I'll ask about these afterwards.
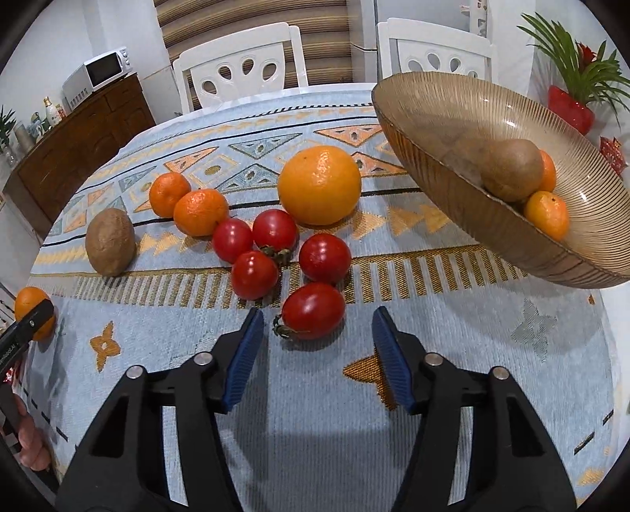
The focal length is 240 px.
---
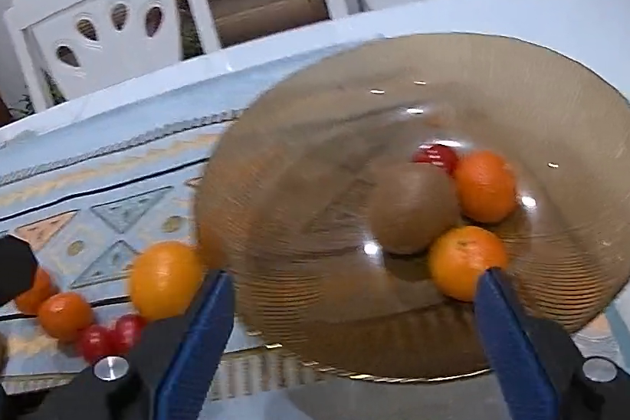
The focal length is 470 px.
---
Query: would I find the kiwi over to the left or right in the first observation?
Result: Right.
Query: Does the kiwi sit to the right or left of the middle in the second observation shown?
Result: Right.
